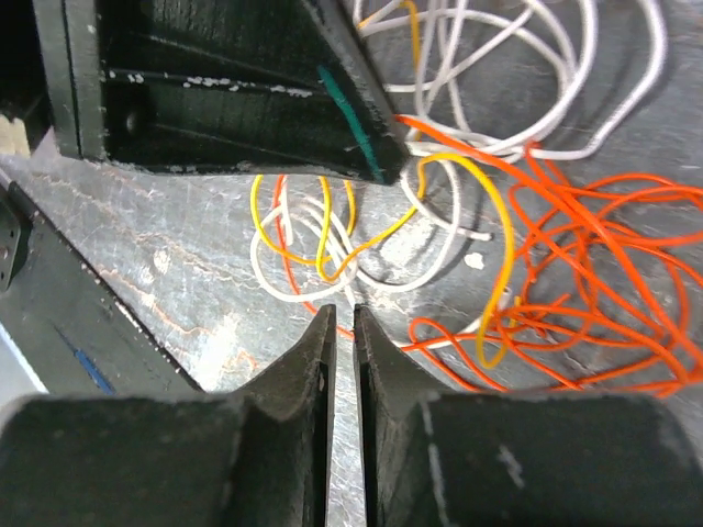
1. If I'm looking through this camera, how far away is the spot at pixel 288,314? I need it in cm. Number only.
21.3
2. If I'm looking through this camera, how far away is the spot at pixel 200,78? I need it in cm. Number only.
9.4
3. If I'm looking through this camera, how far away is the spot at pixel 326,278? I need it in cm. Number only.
19.7
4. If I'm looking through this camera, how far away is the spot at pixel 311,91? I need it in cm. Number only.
10.7
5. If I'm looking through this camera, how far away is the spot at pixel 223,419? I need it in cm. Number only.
3.5
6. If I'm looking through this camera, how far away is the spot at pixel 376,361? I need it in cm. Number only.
9.5
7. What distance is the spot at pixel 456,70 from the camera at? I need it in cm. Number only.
16.3
